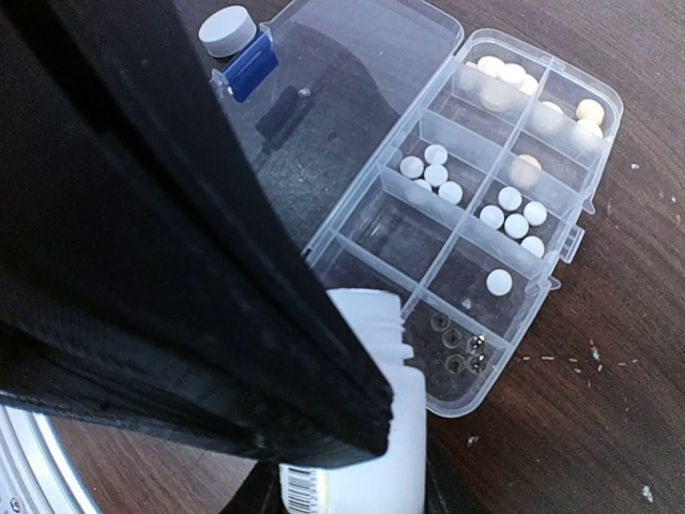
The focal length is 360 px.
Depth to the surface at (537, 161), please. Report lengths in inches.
I'd say 4.6 inches.
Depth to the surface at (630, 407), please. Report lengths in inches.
I'd say 3.5 inches.
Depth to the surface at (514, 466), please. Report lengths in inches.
I'd say 3.7 inches.
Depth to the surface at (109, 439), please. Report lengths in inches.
I'd say 4.8 inches.
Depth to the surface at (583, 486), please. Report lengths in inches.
I'd say 3.4 inches.
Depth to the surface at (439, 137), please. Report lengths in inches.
I'd say 4.8 inches.
